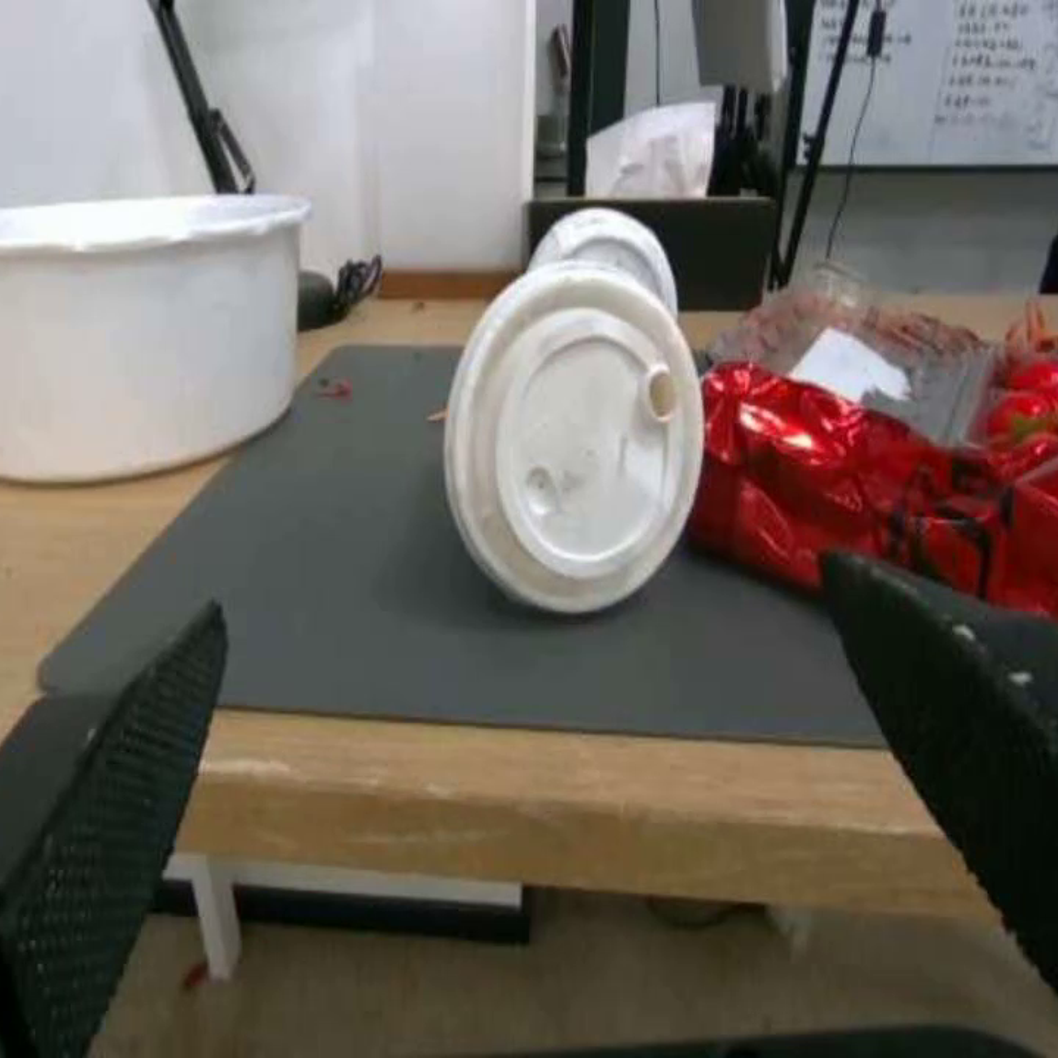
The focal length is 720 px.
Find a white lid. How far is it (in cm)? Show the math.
Location: (573, 428)
Endpoints: (448, 419), (699, 455)
Apparent size = √((699 - 448)² + (455 - 419)²) = 254 px
True size ≈ 8.6 cm
Distance from the camera = focal length · true size / apparent size = 720 · 8.6 / 254 = 24.4 cm
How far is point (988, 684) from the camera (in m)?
0.080
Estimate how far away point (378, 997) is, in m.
1.050
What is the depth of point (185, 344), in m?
0.353
